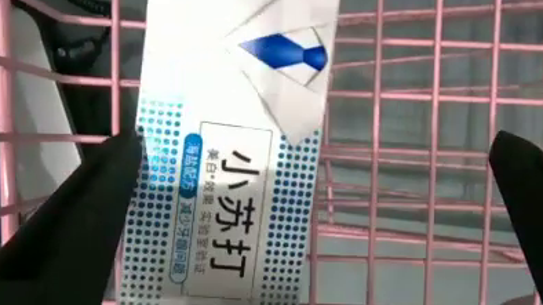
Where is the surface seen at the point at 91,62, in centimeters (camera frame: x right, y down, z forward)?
(-24.9, -12.2, 62.3)

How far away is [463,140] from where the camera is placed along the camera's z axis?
782mm

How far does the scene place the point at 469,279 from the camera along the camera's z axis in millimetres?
793

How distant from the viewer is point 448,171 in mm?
791

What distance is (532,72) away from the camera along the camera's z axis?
76.4cm

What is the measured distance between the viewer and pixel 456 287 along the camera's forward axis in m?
0.796

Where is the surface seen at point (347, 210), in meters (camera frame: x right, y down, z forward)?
(0.128, 0.102, 0.773)

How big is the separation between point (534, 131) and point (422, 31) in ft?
0.845

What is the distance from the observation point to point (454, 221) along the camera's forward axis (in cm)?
77.2

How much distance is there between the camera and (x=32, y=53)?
0.549 metres

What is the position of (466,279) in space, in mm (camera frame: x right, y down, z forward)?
(346, 228, 794)

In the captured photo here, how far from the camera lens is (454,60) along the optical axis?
2.518 feet

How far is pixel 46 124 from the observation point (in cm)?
55.2
